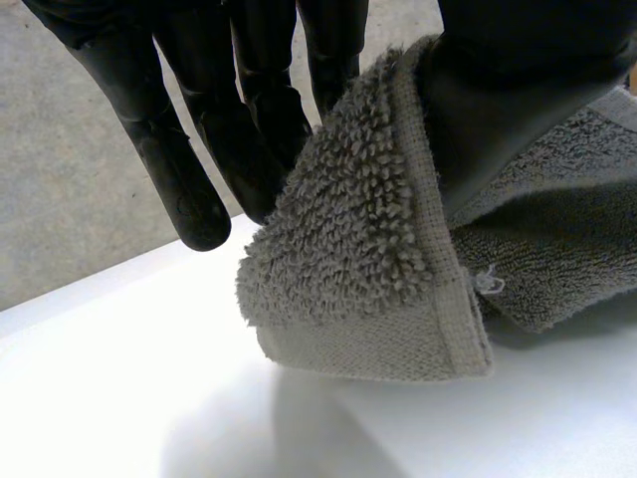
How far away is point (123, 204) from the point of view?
65.7 cm

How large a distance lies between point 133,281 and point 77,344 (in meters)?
0.137

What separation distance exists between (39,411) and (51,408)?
0.012 metres

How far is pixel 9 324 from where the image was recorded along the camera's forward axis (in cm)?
54.0

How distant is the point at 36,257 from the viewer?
61.7 centimetres

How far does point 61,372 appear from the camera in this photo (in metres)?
0.403

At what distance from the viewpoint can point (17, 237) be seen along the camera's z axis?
0.601m

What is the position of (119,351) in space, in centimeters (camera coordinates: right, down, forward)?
(-21.4, 11.7, 41.7)

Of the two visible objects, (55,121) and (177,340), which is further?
(55,121)

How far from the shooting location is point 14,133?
57.5 centimetres

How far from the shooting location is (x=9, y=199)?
1.928ft

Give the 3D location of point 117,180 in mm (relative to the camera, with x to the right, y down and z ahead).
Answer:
(-335, -102, 646)

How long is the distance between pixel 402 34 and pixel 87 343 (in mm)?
806

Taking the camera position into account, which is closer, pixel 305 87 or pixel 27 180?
pixel 27 180

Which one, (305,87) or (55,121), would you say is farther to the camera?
(305,87)

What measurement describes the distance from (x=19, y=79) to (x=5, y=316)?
1.139 feet

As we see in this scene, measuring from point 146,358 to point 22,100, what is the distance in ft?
1.497

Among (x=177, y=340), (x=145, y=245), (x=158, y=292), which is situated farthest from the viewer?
(x=145, y=245)

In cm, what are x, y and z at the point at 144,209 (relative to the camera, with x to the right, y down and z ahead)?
(-30.1, -5.6, 67.2)

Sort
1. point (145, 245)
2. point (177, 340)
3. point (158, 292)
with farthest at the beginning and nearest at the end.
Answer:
point (145, 245), point (158, 292), point (177, 340)

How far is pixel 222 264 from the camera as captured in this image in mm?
554

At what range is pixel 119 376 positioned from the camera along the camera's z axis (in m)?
0.376

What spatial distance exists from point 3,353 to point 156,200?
1.022 ft
